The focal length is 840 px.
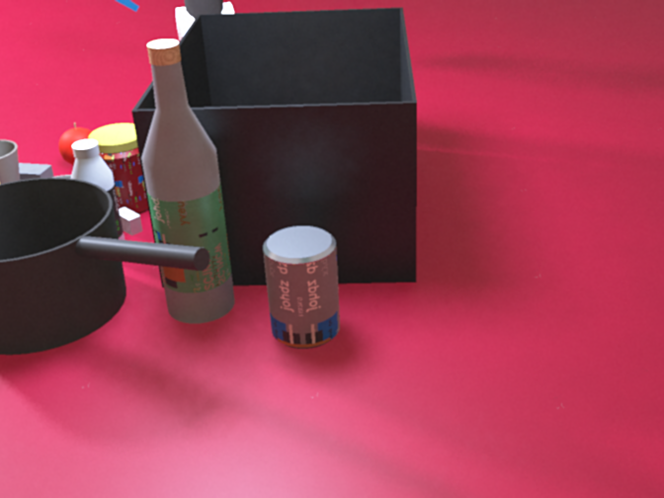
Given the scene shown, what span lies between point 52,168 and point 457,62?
82.4 cm

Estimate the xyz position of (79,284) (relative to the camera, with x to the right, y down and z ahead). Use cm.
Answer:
(-26.5, 3.7, 88.5)

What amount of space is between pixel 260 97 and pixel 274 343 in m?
0.523

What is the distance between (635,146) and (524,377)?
0.616 metres

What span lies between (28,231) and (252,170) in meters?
0.313

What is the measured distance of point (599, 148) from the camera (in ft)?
4.227

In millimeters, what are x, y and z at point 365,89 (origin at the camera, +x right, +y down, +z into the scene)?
(50, -243, 1276)

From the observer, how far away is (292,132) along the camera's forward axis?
2.925 feet

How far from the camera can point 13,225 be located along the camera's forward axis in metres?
1.019

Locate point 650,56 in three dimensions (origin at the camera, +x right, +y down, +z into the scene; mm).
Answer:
(636, -383, 1668)

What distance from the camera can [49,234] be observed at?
103.7 centimetres

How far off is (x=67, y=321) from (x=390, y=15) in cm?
64.3

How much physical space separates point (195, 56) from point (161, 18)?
1.001 m

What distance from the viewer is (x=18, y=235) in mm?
1027

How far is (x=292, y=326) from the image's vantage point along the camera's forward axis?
2.818 ft

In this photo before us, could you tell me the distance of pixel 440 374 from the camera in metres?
0.828

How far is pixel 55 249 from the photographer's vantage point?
85.0cm

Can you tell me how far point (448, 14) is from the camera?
6.630 ft
